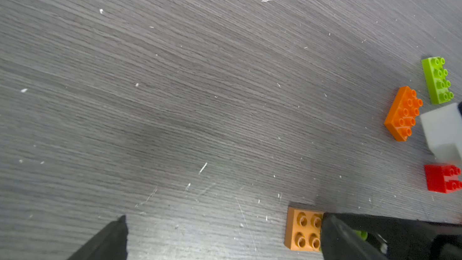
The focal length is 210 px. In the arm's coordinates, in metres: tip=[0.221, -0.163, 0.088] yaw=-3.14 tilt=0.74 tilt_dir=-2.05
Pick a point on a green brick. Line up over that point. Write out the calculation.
Green brick: pixel (434, 70)
Spot straight below the gripper: (182, 200)
Gap right in the image ≈ 0.361 m
Gap up in the image ≈ 0.143 m
Image right, in the arm's axes = (cos(yaw), sin(yaw)) = (cos(-3.14), sin(-3.14)) = (-1.000, -0.002)
Image up, in the arm's axes = (-sin(yaw), cos(yaw)) = (0.002, -1.000)
Move = gap right × image right + gap up × image up = 0.361 × (-1.000, -0.002) + 0.143 × (0.002, -1.000) = (-0.361, -0.144) m
Goal = tip + move = (0.221, -0.163) + (-0.361, -0.144) = (-0.140, -0.307) m
Distance to move = √((-0.361)² + (-0.144)²) = 0.389 m
Lined up before the move (within 0.02 m)? 0.389 ≥ 0.02, so no
